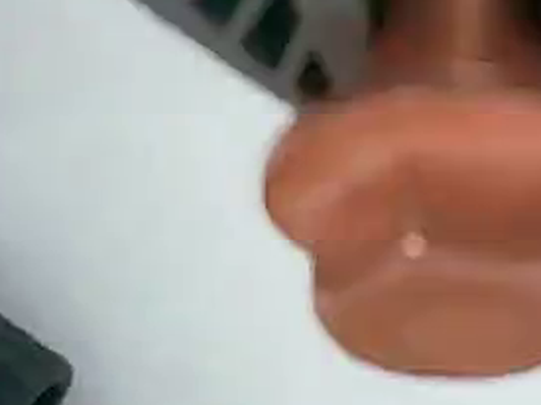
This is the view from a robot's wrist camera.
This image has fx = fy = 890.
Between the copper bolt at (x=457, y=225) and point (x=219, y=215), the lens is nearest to the copper bolt at (x=457, y=225).
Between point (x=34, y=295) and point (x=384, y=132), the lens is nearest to point (x=384, y=132).
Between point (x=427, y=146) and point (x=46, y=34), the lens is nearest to point (x=427, y=146).
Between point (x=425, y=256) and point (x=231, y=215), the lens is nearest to point (x=425, y=256).
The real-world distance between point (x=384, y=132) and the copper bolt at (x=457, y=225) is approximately 10 millimetres.
